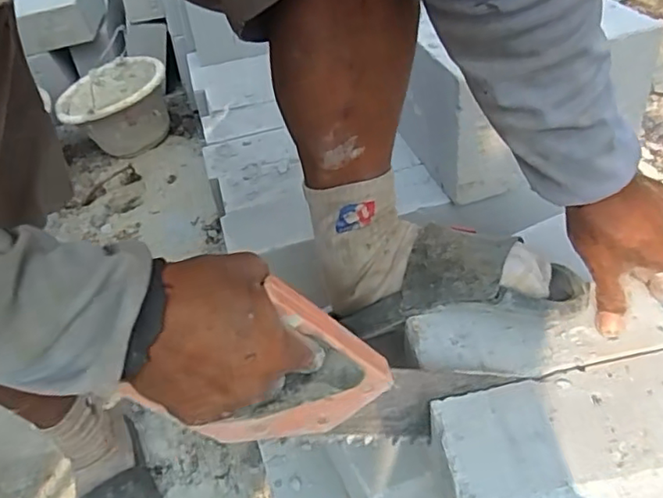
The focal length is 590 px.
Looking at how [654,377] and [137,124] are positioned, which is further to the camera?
[137,124]

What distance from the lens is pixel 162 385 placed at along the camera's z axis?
0.33 m

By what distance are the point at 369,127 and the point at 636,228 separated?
0.21 meters

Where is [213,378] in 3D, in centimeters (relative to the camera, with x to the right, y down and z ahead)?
(-6.2, 6.5, 32.3)

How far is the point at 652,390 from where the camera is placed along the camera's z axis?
16.42 inches

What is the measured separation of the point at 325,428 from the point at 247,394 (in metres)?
0.11

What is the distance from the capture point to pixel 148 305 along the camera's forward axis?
0.30 meters

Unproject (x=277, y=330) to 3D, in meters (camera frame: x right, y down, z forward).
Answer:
(-0.029, 0.042, 0.333)

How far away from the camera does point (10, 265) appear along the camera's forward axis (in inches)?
11.17

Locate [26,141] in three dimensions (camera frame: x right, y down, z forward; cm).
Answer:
(-27.3, -9.9, 52.5)

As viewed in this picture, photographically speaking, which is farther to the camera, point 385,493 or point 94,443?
point 94,443

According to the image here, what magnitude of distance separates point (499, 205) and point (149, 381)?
0.60 m

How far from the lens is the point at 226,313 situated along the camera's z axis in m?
0.32

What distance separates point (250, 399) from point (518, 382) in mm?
206

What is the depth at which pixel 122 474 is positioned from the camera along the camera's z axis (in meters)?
0.80

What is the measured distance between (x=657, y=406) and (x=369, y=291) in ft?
0.77

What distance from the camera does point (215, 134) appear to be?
102.7cm

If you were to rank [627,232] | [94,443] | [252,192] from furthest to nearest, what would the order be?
[252,192] → [94,443] → [627,232]

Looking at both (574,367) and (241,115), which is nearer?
(574,367)

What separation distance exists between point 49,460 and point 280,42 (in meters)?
0.75

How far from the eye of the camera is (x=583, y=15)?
323 mm

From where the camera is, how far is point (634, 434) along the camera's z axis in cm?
39.8

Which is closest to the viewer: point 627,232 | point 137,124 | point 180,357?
point 180,357
